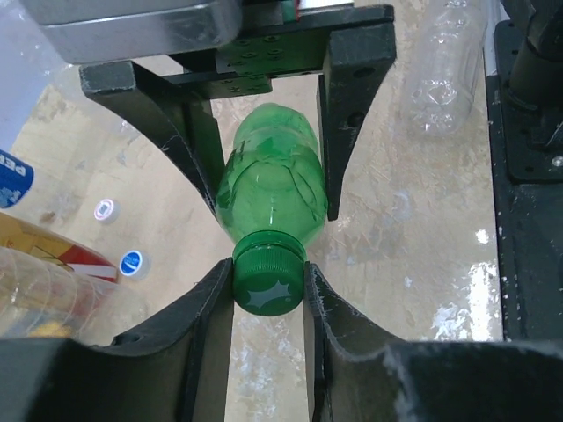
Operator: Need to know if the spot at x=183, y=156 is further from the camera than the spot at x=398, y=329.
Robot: no
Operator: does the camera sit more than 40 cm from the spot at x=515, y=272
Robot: no
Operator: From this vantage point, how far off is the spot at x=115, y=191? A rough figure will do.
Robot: Somewhere near 45 cm.
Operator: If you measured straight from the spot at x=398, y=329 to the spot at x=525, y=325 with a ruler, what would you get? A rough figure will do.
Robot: About 9 cm, straight-line.
